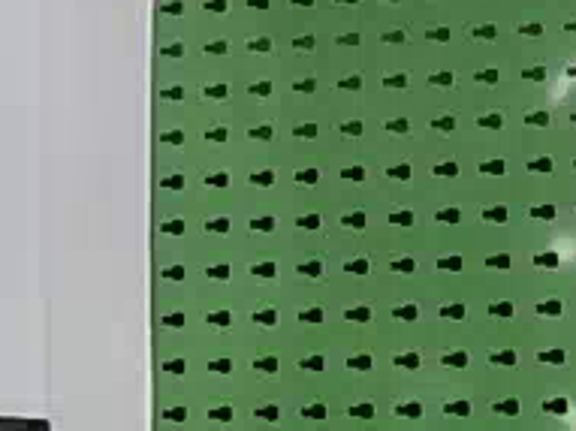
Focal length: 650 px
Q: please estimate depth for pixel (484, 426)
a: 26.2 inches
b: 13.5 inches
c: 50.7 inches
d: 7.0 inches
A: a: 26.2 inches
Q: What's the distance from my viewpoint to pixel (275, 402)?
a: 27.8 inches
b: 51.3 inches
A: a: 27.8 inches
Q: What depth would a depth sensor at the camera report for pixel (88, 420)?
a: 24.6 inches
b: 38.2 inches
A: a: 24.6 inches
